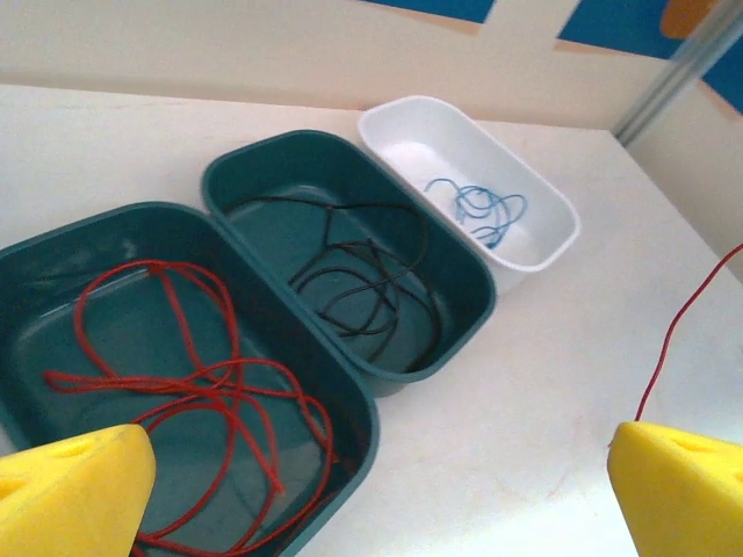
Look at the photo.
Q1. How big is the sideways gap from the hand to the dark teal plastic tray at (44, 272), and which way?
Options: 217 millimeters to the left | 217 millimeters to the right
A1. 217 millimeters to the left

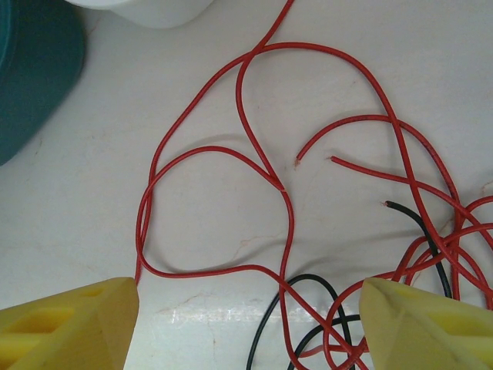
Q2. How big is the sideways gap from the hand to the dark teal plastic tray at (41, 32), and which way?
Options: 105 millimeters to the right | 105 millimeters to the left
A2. 105 millimeters to the left

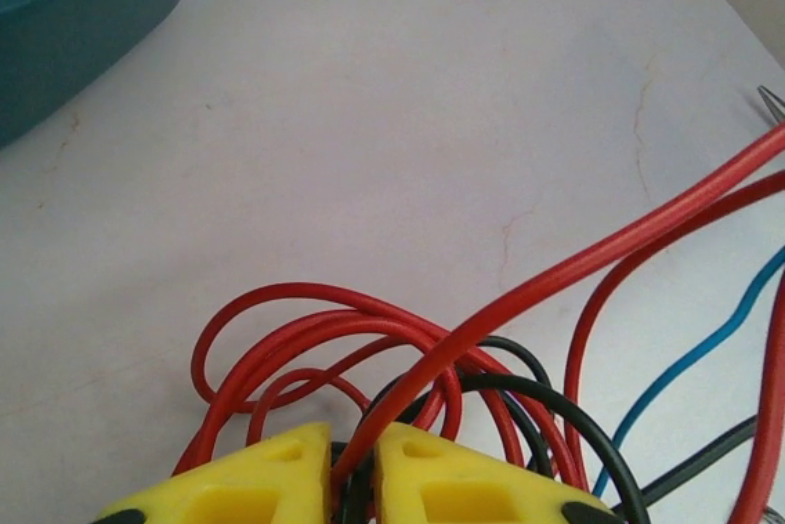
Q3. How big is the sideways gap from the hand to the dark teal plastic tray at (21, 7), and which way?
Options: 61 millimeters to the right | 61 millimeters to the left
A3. 61 millimeters to the left

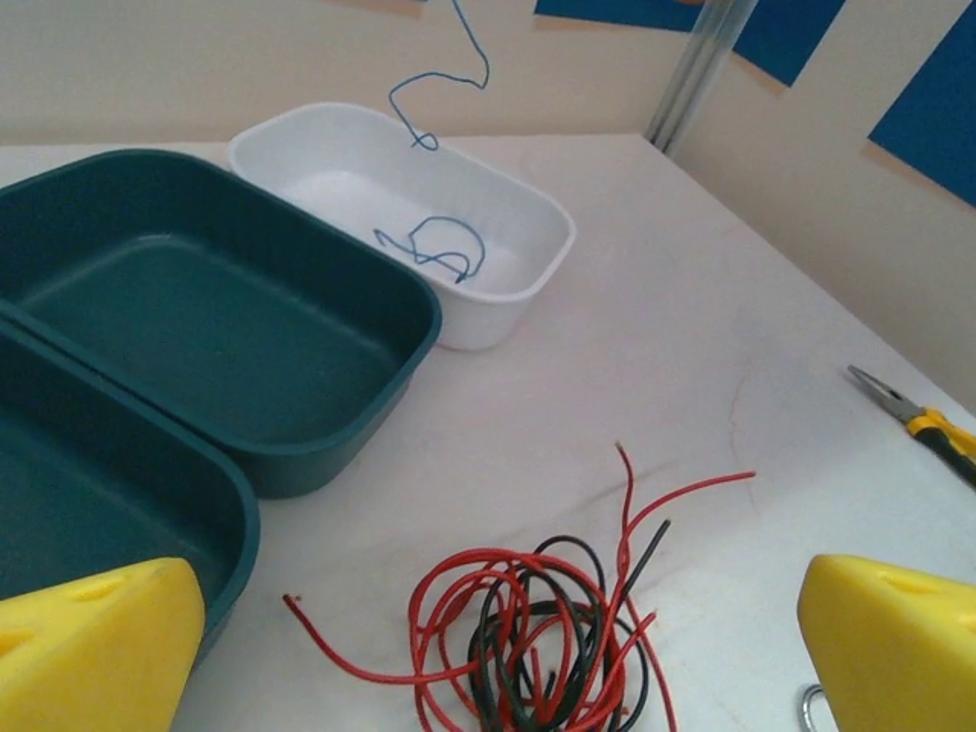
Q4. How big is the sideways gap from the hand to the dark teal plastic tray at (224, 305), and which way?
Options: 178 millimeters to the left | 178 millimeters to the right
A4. 178 millimeters to the left

